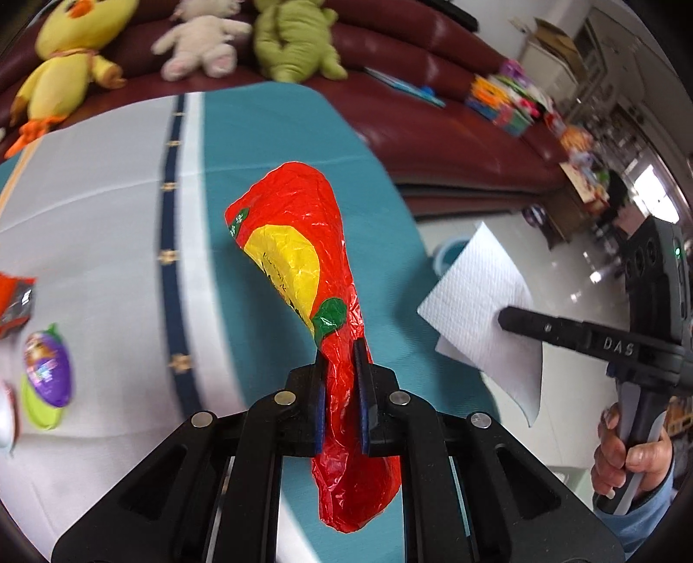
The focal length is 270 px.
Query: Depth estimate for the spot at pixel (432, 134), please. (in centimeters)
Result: 62.8
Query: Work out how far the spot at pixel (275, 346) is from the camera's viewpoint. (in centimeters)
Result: 18.2
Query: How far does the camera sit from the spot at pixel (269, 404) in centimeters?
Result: 7.6
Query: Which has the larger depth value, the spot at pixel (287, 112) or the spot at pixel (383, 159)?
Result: spot at pixel (383, 159)
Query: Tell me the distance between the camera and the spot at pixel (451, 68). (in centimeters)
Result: 92.9
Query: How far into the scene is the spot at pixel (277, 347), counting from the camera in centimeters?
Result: 18.2
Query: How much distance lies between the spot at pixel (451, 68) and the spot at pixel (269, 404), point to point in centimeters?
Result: 151.8
